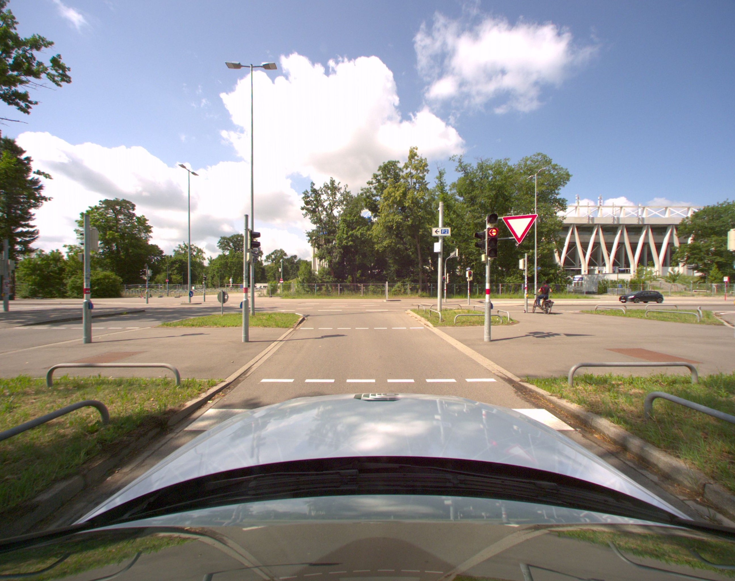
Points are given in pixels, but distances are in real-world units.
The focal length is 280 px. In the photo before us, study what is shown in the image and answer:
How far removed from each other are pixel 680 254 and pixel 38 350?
309 ft

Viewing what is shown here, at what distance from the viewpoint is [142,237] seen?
220 ft

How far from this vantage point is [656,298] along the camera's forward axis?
1214 inches

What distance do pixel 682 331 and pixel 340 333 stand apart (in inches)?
435

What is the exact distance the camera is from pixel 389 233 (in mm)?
37825

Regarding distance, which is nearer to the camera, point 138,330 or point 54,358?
point 54,358

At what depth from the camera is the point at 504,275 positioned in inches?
1904

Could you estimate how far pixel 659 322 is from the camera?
37.0 ft

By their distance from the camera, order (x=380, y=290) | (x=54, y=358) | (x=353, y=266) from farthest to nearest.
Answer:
1. (x=353, y=266)
2. (x=380, y=290)
3. (x=54, y=358)

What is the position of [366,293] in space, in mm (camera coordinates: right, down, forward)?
(-975, 745, 42632)

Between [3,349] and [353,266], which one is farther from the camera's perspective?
[353,266]

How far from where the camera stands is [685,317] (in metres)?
12.3

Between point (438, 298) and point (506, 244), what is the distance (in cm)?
1666

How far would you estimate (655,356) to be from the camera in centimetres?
581

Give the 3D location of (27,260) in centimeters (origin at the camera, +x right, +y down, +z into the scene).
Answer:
(-4782, -394, 3810)

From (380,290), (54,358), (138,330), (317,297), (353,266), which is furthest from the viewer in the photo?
(353,266)

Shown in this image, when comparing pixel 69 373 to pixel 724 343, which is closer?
pixel 69 373

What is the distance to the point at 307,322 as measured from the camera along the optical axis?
39.7 feet

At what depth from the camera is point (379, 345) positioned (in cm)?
746

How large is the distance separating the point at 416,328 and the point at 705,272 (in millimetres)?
84147

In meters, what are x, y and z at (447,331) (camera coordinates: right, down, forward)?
(2.52, 1.42, 9.28)

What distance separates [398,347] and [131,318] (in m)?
14.0

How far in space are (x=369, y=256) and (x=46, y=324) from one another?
34393 millimetres
